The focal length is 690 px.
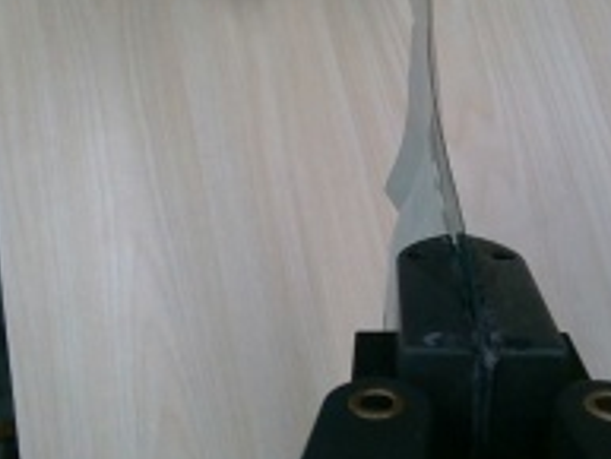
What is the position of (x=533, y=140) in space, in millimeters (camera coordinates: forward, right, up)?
(345, 118, 46)

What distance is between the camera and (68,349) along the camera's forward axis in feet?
1.13

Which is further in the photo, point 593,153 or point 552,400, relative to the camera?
point 593,153

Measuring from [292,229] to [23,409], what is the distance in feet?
0.50

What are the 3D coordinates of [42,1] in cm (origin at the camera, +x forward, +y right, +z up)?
(39.9, -14.3, 12.6)

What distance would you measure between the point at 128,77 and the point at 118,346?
143 mm

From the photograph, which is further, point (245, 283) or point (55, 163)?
point (55, 163)

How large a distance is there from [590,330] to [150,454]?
0.705 ft

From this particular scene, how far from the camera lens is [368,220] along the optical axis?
34.3cm

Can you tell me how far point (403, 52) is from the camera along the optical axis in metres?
0.37

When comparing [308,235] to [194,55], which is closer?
[308,235]

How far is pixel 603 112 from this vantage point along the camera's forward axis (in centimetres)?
34.5

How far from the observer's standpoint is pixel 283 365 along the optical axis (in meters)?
0.33

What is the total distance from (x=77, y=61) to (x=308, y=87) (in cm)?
12.6

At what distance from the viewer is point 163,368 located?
336mm

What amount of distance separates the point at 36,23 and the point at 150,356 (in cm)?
19.6

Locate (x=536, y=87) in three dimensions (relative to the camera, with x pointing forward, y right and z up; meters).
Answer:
(0.353, 0.122, 0.075)

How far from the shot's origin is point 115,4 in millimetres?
394

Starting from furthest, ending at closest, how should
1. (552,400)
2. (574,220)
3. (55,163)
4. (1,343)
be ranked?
(1,343) → (55,163) → (574,220) → (552,400)

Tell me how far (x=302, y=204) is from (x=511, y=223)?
10.5cm

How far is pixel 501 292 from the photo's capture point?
0.299 feet

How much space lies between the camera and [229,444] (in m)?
0.32

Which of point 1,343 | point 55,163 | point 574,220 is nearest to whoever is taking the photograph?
point 574,220
